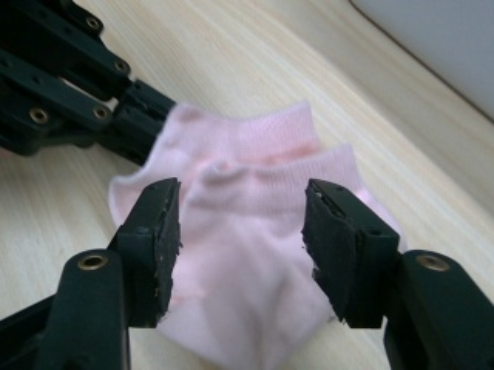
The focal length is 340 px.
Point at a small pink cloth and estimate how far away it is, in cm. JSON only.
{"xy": [249, 306], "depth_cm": 13.8}
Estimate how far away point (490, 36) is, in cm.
14.9
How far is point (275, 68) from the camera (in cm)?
19.3
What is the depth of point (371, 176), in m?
0.164
